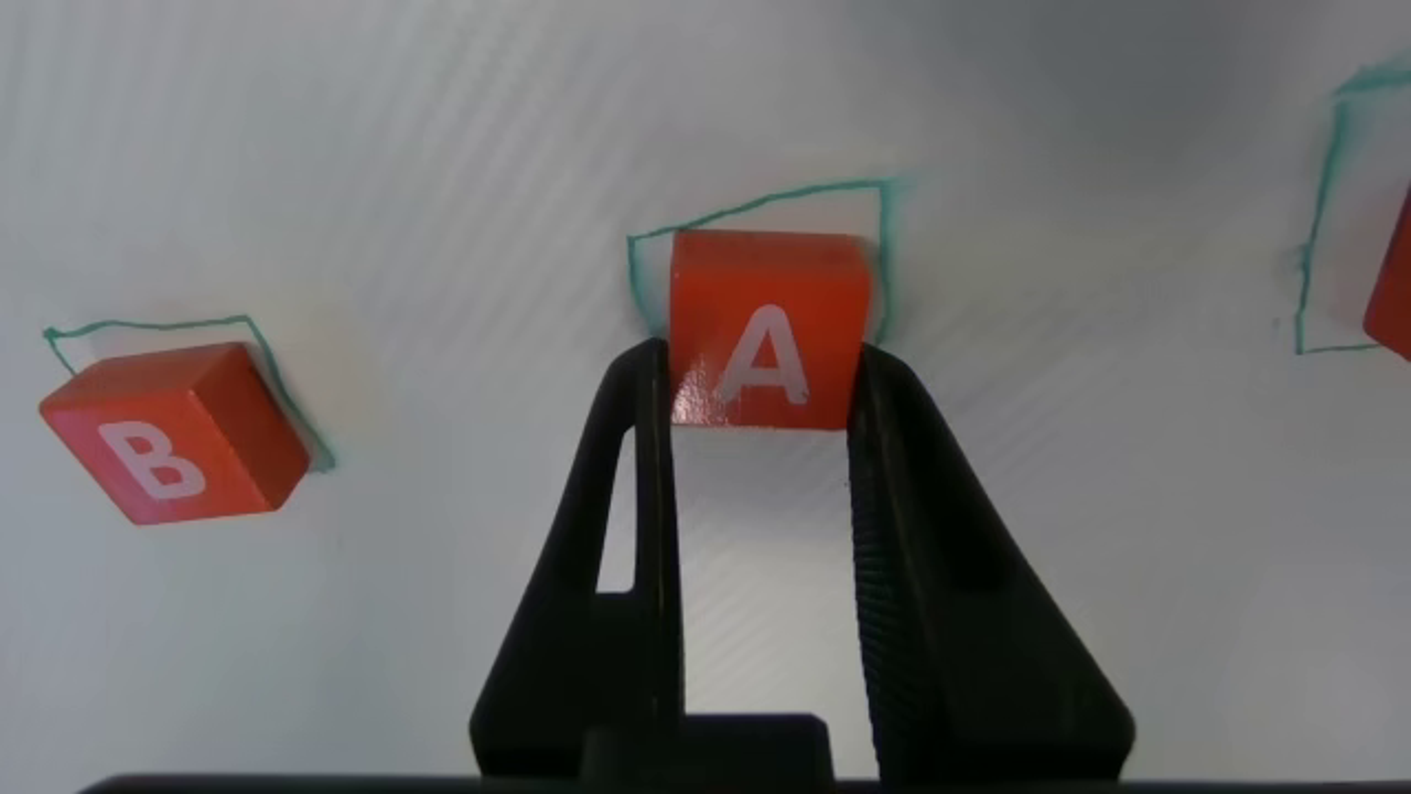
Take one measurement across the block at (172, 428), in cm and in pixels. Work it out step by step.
True size ≈ 3.2 cm
Edges: (163, 351), (184, 519)
Apparent size = √((184 - 163)² + (519 - 351)²) = 169 px
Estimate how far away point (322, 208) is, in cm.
11.4
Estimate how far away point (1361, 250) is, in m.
0.115
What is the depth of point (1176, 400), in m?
0.133
